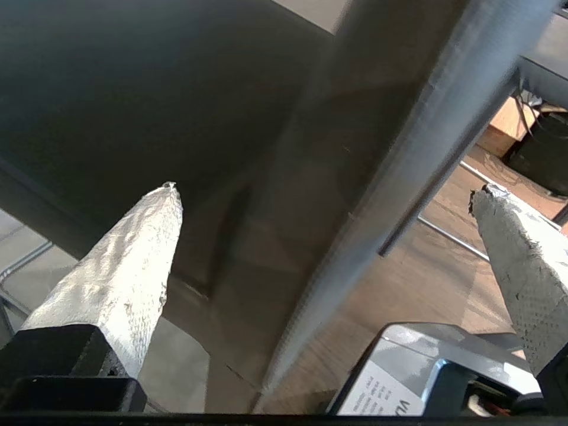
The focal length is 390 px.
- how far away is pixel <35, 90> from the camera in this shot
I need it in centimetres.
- 28.3 centimetres
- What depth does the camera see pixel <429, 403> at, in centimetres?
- 53.8 centimetres
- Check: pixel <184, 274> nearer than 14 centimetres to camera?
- no
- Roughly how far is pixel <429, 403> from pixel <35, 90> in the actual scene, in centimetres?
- 59.0 centimetres
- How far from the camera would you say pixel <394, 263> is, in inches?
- 41.5 inches
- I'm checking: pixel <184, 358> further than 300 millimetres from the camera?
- yes
